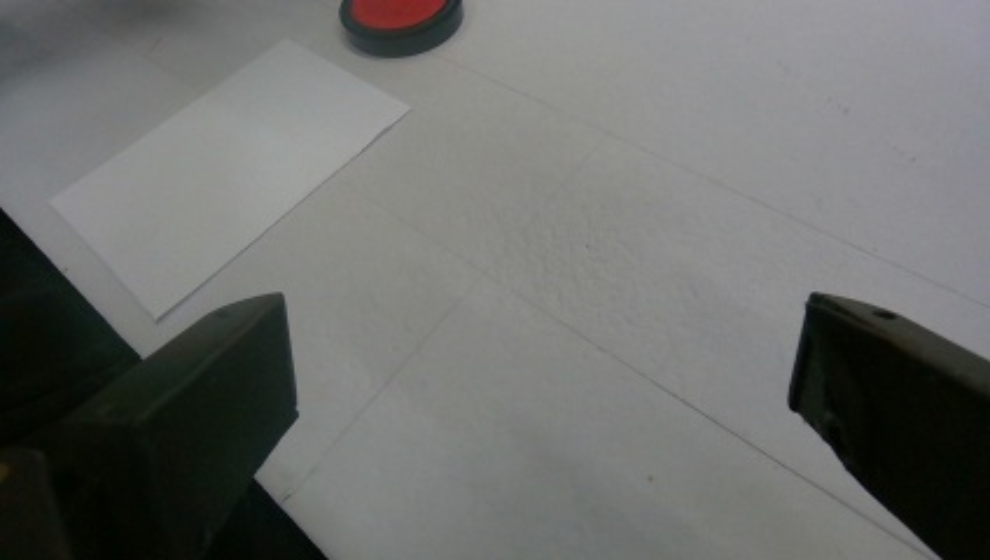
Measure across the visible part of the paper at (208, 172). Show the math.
Actual span ≈ 14.5 cm
Opposite edges: (105, 259), (334, 68)
Apparent span = √((334 - 105)² + (259 - 68)²) = 298 px
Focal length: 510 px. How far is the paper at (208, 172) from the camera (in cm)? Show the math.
Depth = focal length × actual span / apparent span = 510 × 14.5 / 298 = 24.8 cm
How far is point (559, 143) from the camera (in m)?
0.234
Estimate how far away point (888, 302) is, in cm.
18.1
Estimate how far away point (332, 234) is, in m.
0.219
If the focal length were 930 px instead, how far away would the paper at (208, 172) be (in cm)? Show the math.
Depth = focal length × actual span / apparent span = 930 × 14.5 / 298 = 45.3 cm
